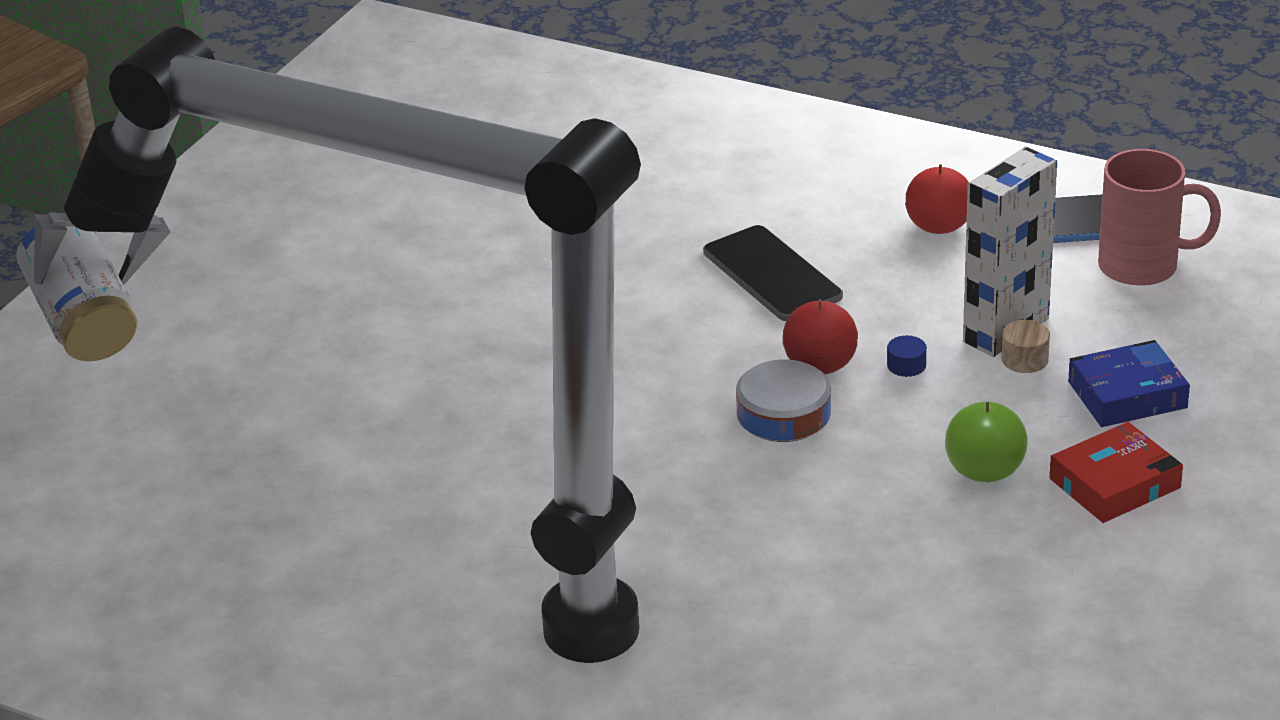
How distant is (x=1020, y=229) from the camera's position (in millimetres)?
2497

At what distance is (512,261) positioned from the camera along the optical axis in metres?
2.72

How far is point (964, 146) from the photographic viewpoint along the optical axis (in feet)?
9.36

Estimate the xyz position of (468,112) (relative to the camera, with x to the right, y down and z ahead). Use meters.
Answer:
(-0.183, -0.264, 2.950)

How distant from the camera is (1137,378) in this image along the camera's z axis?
247.3 centimetres

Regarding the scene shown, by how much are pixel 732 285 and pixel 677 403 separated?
0.19 meters

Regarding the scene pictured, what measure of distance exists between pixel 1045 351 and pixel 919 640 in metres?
0.39

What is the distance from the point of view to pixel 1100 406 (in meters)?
2.45

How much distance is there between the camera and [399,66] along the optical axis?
9.957 ft

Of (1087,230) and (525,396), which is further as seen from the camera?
(1087,230)

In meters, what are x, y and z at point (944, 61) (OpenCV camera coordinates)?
(0.502, -0.492, 4.557)

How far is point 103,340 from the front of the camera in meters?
2.32

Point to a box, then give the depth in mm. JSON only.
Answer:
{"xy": [1115, 472], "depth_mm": 2368}

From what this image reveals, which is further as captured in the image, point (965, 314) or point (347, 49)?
point (347, 49)

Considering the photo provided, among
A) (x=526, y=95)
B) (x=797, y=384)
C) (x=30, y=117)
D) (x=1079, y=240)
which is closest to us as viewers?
(x=797, y=384)

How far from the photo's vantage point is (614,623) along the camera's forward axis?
2.23 metres

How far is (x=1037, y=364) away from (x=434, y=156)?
72.3 cm

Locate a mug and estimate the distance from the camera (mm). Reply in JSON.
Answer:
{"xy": [1147, 216], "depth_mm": 2591}

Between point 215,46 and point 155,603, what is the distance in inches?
98.76
